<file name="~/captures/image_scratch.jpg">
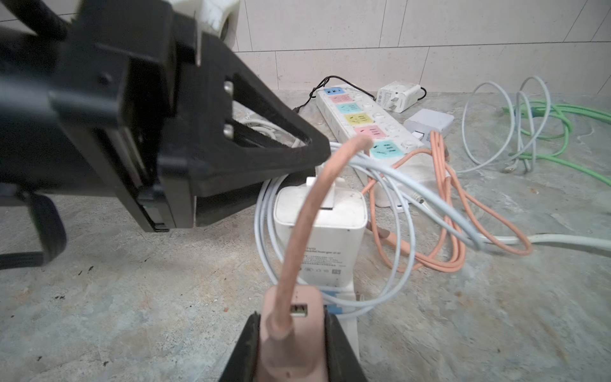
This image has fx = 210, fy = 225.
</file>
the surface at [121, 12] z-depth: 2.4 in
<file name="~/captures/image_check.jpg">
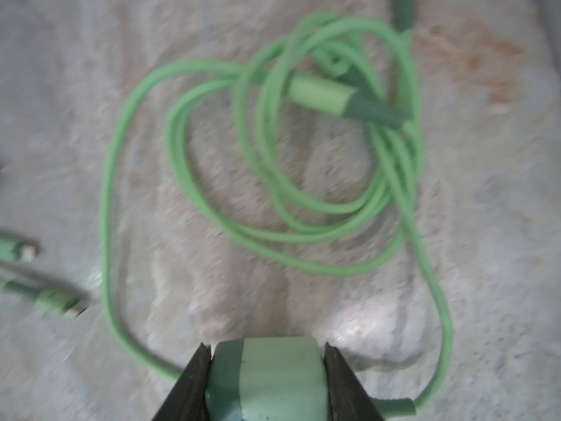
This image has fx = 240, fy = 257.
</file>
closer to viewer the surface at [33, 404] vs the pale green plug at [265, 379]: the pale green plug at [265, 379]
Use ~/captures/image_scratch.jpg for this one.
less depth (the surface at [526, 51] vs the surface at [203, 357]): the surface at [203, 357]
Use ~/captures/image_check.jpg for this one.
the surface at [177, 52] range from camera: 3.9 in
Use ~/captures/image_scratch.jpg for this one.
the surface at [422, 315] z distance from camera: 6.0 in
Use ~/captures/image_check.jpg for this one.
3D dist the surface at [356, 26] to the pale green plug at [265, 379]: 4.6 in
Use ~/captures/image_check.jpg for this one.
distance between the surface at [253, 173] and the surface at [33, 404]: 7.2 in
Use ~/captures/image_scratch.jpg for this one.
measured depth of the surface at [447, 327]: 5.8 in
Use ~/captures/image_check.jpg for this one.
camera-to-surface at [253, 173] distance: 4.1 in
